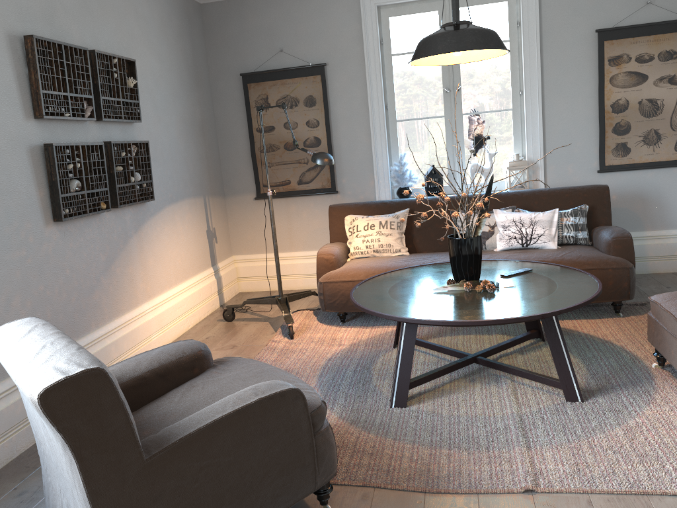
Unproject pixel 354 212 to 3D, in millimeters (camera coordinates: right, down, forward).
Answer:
(125, -302, 4716)

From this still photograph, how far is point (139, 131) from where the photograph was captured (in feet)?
13.4

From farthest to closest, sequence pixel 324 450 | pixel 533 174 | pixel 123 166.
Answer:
1. pixel 533 174
2. pixel 123 166
3. pixel 324 450

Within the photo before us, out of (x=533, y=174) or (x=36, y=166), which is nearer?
(x=36, y=166)

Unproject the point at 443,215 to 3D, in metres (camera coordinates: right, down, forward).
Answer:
(0.57, -0.18, 3.16)

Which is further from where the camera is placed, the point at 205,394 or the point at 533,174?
the point at 533,174

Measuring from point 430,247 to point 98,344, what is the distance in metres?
2.49

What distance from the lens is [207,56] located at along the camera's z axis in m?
5.31

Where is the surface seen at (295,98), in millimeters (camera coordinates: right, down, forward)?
(-378, -1347, 5198)

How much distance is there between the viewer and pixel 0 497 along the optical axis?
241 cm

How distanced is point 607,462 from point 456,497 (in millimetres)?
614

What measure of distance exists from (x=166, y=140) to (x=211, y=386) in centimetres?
274

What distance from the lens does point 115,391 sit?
59.9 inches

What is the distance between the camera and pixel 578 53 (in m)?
4.75

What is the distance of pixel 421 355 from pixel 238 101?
10.0 feet

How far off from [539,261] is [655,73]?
2239 millimetres

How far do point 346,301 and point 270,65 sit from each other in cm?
240

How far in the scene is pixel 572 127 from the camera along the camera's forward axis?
4862mm

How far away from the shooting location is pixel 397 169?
508cm

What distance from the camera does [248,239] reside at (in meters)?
5.57

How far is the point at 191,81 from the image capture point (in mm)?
4952

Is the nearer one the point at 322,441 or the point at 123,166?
the point at 322,441

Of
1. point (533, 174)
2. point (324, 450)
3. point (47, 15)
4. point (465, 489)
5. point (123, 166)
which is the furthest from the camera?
point (533, 174)
